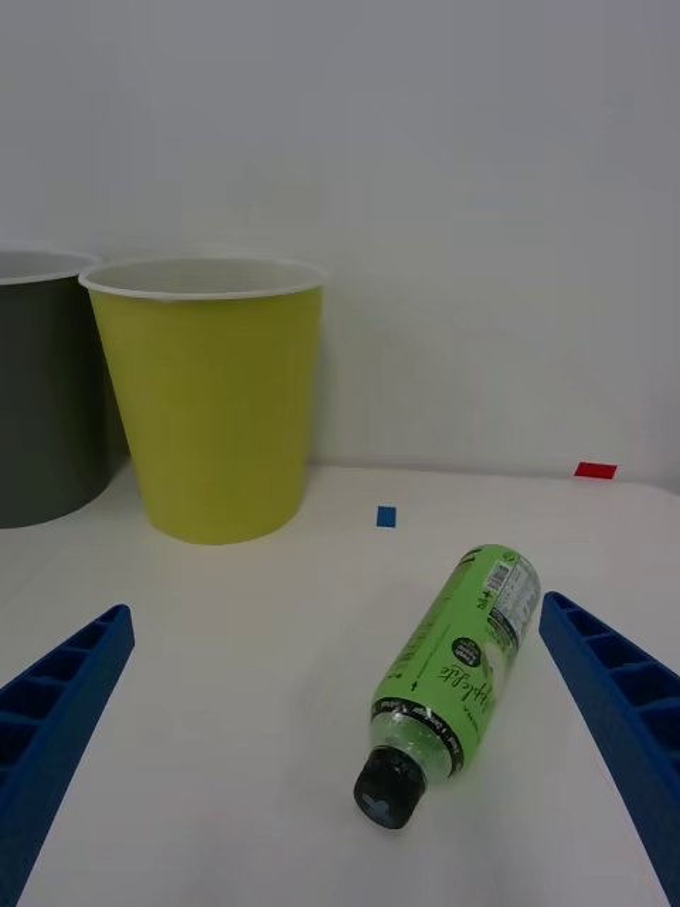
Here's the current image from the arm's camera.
The PET bottle less wide than 3 centimetres?
No
How far back from the lens is the PET bottle? Reply in plain English.
The PET bottle sits about 31.1 centimetres away.
